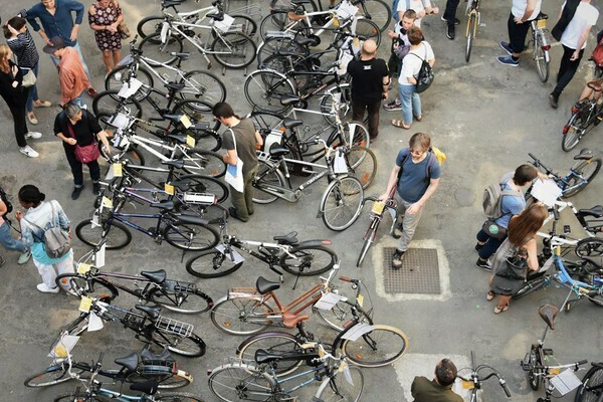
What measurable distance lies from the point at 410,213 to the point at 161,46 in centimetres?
528

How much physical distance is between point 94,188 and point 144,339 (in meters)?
2.53

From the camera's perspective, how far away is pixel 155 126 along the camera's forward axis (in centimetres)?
985

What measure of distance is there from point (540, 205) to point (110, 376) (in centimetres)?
482

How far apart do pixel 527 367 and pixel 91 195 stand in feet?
19.5

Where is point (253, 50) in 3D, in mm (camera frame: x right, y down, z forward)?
(-770, -2413, 11629)

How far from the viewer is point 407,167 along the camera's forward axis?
8564 millimetres

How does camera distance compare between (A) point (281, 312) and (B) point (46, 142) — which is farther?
(B) point (46, 142)

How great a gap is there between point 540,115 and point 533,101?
0.31 m

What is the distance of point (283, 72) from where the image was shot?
1075 centimetres

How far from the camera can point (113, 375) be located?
7376 mm

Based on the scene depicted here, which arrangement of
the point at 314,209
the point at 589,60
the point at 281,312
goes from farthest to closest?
1. the point at 589,60
2. the point at 314,209
3. the point at 281,312

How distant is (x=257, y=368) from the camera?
7.79 metres

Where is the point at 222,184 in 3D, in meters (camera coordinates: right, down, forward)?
(-1.05, -0.22, 9.65)

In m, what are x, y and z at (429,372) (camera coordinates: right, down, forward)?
(1.44, 1.94, 8.43)

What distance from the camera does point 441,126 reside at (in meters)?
10.9

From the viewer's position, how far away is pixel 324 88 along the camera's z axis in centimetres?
1056

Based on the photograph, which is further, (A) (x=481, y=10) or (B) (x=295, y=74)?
(A) (x=481, y=10)

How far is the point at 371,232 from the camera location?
9246 millimetres

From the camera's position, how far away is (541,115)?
1111 centimetres

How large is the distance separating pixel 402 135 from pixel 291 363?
4.15 meters

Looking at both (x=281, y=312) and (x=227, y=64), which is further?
(x=227, y=64)

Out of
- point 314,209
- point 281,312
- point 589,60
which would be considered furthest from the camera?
point 589,60
